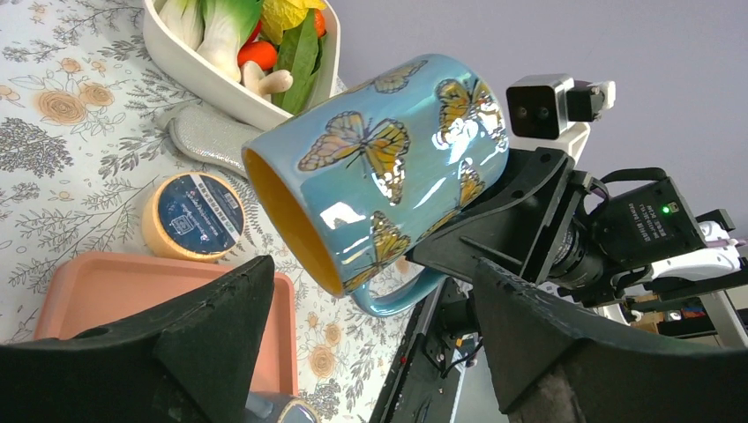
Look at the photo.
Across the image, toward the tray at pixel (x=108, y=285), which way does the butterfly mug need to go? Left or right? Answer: left
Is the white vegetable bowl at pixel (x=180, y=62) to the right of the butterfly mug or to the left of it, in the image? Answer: left
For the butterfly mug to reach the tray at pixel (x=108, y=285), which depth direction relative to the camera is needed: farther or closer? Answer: farther
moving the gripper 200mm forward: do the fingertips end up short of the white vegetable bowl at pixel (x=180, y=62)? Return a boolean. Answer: true
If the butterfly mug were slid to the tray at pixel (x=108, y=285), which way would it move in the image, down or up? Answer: down
